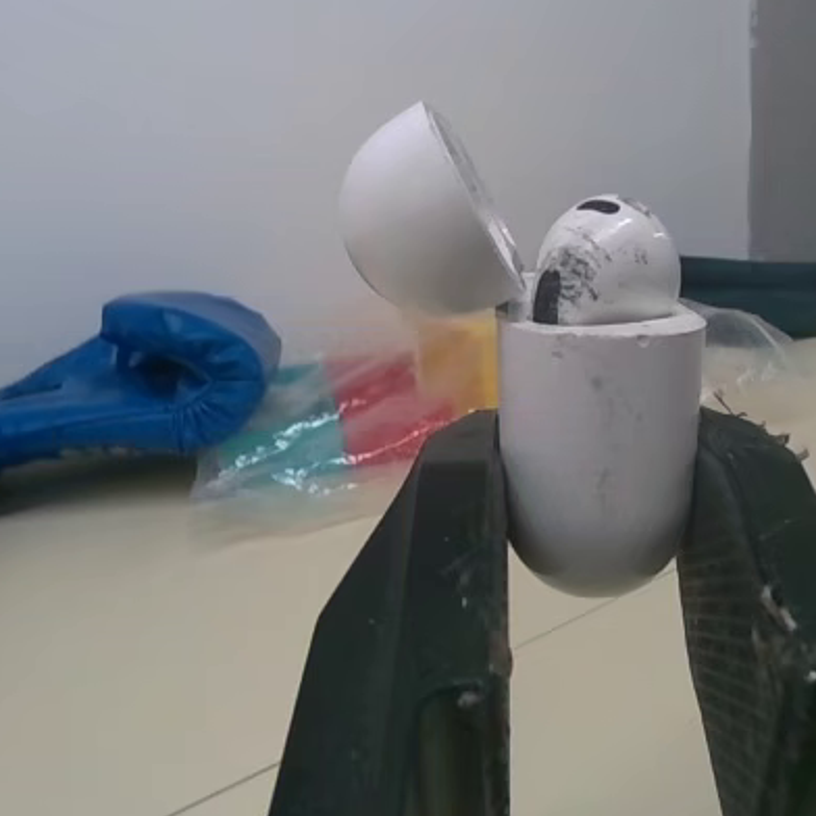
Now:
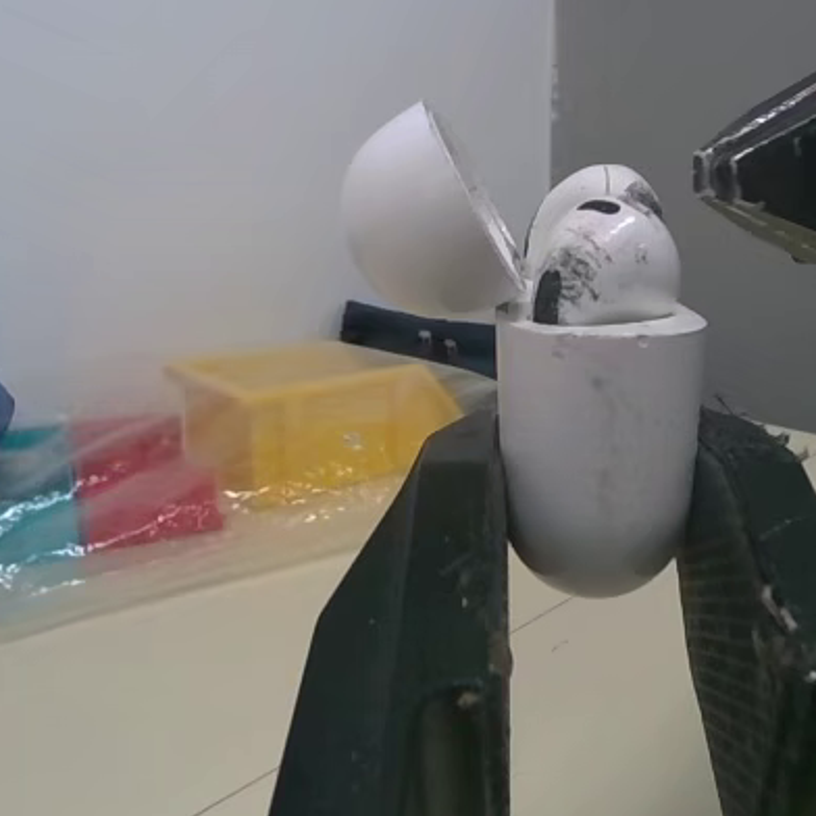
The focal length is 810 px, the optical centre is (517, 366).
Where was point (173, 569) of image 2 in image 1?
hidden
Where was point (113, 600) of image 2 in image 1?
[381, 500]
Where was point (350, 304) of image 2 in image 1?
hidden
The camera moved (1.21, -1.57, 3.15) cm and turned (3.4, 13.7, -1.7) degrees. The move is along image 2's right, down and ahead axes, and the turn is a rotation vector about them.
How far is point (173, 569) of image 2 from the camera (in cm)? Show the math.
Same point in image 1: hidden, so can't triangulate
Depth by eye ≈ 42.5 cm
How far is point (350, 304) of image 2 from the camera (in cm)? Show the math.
Same point in image 1: hidden, so can't triangulate
Depth by eye ≈ 78.2 cm
